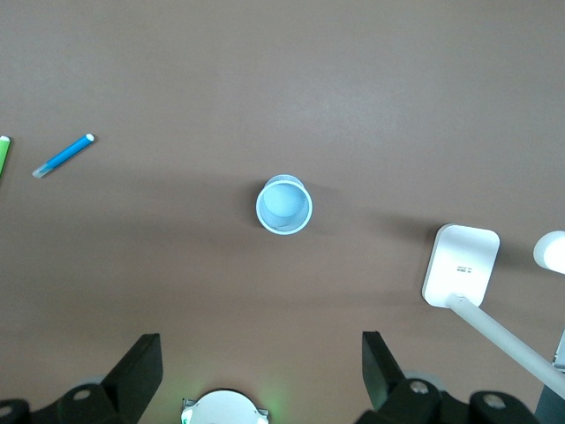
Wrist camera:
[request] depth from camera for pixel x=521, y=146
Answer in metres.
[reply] 0.628m
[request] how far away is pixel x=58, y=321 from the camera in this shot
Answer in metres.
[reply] 0.694m
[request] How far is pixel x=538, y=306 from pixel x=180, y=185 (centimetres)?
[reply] 75.8cm
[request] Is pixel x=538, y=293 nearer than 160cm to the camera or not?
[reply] Yes
